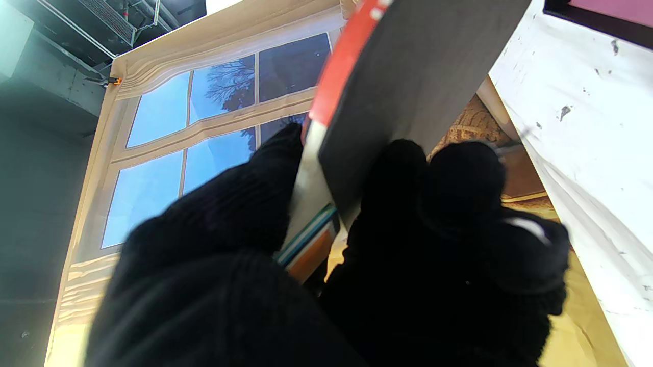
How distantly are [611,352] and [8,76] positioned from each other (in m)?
3.10

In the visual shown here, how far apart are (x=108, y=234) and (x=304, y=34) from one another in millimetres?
743

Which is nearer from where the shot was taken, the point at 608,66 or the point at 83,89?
the point at 608,66

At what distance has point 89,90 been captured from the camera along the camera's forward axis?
2491 mm

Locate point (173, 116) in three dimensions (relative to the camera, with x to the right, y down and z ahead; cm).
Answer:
(-43.4, -19.9, 79.4)

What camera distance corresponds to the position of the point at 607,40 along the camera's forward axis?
0.23 metres

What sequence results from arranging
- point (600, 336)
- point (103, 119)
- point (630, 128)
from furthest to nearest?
1. point (103, 119)
2. point (600, 336)
3. point (630, 128)

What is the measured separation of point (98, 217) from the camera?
2.264 ft

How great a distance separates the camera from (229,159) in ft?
2.19

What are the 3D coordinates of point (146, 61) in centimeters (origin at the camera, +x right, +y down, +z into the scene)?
(-61.2, -42.7, 94.7)

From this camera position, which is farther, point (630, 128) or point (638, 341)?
point (638, 341)

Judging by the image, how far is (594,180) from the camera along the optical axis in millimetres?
285

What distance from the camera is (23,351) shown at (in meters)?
1.86

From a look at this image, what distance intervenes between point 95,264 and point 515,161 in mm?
892

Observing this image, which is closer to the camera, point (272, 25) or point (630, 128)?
point (630, 128)

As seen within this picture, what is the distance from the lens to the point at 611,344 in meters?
0.36

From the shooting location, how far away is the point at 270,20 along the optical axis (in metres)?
0.90

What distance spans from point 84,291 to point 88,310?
47 mm

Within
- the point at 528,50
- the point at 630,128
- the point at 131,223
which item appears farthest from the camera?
the point at 131,223

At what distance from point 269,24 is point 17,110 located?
259.1 centimetres

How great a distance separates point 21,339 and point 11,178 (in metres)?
1.16

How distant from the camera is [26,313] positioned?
1929 millimetres

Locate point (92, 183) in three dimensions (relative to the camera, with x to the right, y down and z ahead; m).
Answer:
(-0.635, -0.007, 0.752)
